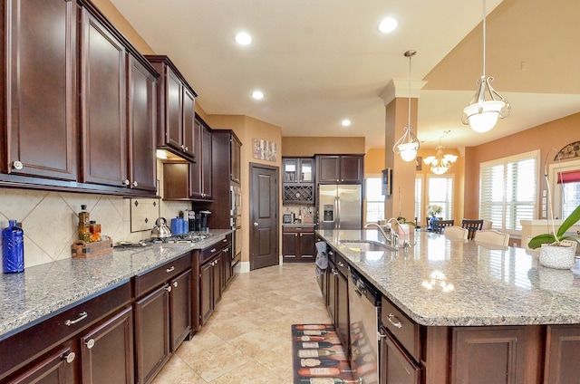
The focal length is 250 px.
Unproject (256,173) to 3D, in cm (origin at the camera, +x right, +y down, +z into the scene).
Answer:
(-68, -37, 500)

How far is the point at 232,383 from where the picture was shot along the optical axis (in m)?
1.80

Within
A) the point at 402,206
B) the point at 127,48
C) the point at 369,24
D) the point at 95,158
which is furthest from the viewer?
the point at 402,206

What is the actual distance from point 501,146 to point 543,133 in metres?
1.15

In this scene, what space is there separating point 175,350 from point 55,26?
2.25 meters

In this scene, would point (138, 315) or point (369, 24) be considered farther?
point (369, 24)

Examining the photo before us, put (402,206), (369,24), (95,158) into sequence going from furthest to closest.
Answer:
(402,206)
(369,24)
(95,158)

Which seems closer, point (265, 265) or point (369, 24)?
point (369, 24)

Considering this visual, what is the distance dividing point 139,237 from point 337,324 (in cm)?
216

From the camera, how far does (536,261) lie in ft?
5.48

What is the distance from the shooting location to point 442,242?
2.55 meters

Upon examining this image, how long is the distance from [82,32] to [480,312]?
7.49ft

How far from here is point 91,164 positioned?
1442mm

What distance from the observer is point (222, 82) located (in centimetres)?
352

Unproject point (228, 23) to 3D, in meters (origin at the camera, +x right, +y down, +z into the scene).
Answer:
(-0.57, -1.57, 2.32)

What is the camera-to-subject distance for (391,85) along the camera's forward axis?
3467 millimetres

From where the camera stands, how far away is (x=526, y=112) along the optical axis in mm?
4520

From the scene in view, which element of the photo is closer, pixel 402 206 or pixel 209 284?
pixel 209 284

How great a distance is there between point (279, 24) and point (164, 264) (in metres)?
2.31

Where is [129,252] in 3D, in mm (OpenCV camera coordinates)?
(-1279, 479, 1987)

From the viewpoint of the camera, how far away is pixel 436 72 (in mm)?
3654

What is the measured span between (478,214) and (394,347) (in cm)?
758

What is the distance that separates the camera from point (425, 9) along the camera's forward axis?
2146mm
